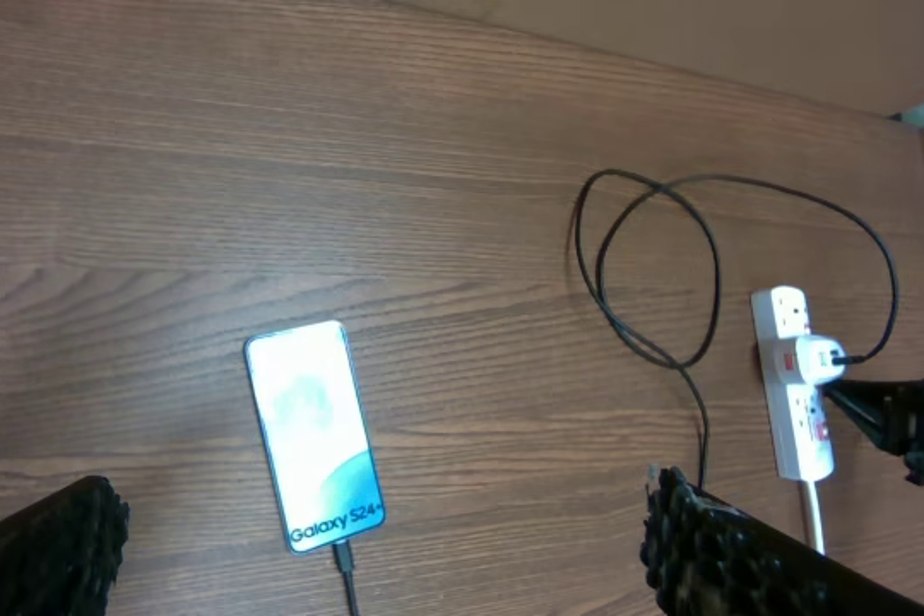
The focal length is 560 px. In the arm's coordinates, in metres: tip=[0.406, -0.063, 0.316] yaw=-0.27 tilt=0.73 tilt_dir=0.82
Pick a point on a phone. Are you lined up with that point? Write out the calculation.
Phone: at (298, 358)
Spot straight below the gripper: (207, 430)
Offset right in the image ≈ 0.061 m
Offset up in the image ≈ 0.052 m
Image right, in the arm's axes = (cos(yaw), sin(yaw)) = (cos(-0.27), sin(-0.27)) = (0.964, -0.267)
Image up, in the arm's axes = (-sin(yaw), cos(yaw)) = (0.267, 0.964)
Move = offset right × image right + offset up × image up = 0.061 × (0.964, -0.267) + 0.052 × (0.267, 0.964) = (0.073, 0.034) m
Target = tip + move = (0.406, -0.063) + (0.073, 0.034) = (0.479, -0.029) m
Distance to move = √(0.073² + 0.034²) = 0.081 m
Lined up (within 0.02 m)? 0.081 ≥ 0.02, so no
